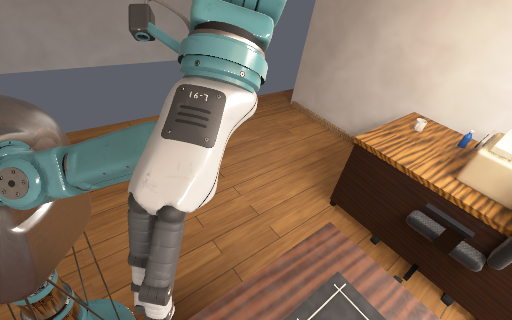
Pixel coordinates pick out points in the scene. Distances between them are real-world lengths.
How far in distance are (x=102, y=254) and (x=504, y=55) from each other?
140.37 inches

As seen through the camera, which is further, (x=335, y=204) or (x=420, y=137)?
(x=335, y=204)

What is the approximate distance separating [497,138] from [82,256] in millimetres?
3030

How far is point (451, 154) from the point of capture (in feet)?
6.850

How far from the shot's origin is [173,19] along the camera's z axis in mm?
4668

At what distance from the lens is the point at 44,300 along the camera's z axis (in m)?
0.816

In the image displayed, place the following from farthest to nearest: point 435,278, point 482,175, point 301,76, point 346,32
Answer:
point 301,76 > point 346,32 > point 435,278 > point 482,175

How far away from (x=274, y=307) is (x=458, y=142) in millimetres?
2317

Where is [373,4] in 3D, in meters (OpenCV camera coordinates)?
(1.303, -1.725, 2.860)

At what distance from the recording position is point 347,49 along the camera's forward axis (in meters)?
3.244

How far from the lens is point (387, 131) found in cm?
224.7

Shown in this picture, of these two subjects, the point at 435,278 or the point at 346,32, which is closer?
the point at 435,278

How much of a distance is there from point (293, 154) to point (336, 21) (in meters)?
1.772

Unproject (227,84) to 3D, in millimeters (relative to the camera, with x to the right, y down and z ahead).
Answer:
(-20, -52, 178)

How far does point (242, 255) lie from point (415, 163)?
146.1cm

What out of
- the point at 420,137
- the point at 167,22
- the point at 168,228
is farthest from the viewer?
the point at 167,22

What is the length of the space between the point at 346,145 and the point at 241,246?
2.162 metres

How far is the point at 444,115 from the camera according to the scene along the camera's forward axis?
2645mm

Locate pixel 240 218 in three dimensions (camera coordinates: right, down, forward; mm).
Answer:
(-135, 510, 2249)

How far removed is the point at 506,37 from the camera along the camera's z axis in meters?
2.145

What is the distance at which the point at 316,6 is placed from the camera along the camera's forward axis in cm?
340.2

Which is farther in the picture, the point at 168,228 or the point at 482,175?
the point at 482,175

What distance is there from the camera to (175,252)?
15.5 centimetres
